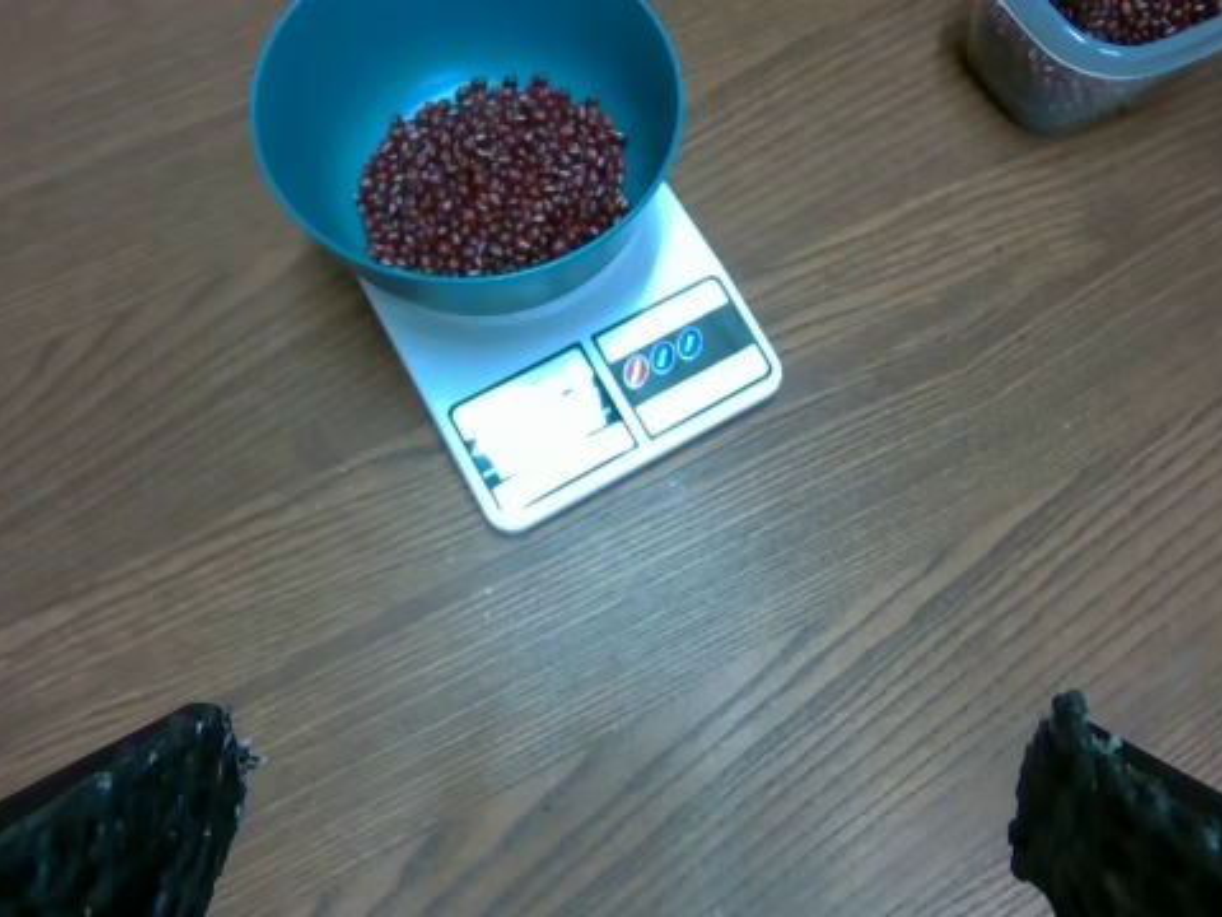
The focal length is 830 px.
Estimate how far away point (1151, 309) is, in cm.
42.2
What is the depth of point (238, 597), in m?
0.358
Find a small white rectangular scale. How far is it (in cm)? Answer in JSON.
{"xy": [571, 385], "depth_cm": 37.4}
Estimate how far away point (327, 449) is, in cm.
38.0
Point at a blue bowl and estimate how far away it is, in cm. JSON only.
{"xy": [367, 59], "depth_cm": 36.5}
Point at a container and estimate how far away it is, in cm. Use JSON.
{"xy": [1057, 75], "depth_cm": 40.0}
